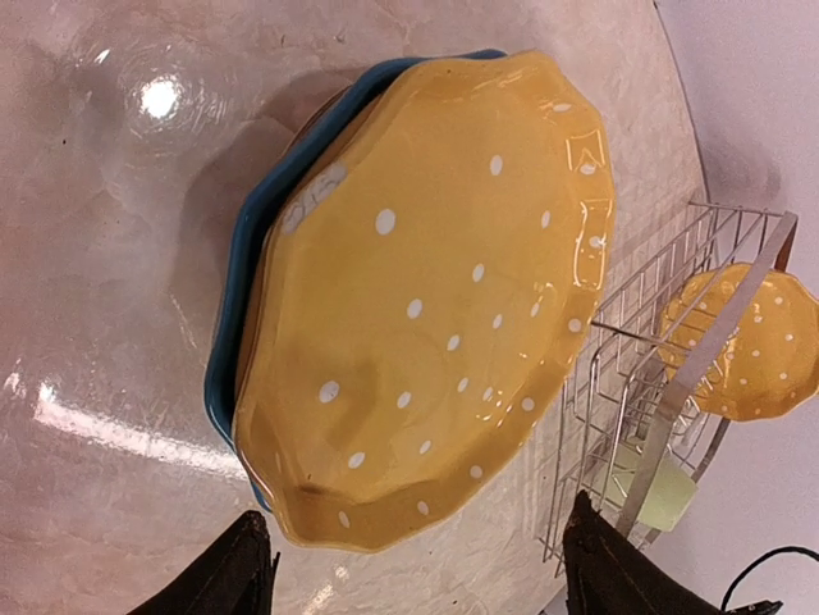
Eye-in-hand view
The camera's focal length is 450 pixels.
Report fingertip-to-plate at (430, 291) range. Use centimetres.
Approximately 7.9 centimetres

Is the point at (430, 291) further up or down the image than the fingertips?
Up

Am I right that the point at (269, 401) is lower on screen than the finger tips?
No

